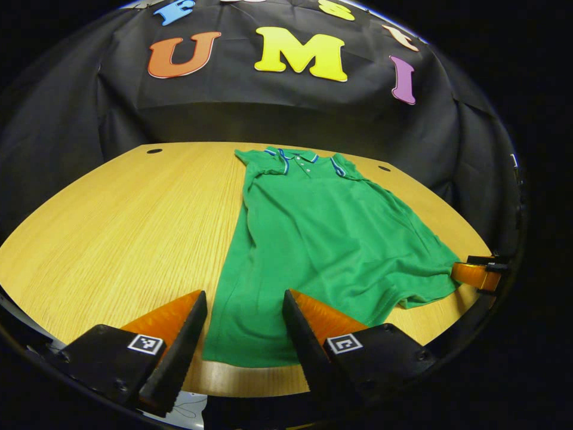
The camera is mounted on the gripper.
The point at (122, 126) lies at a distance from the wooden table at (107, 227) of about 655 mm.
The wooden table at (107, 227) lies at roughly 172 mm from the camera.
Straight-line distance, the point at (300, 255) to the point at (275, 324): 87 mm.
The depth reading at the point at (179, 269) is 157 mm.
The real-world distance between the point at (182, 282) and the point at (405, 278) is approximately 238 mm.
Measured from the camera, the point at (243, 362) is 97 mm away.
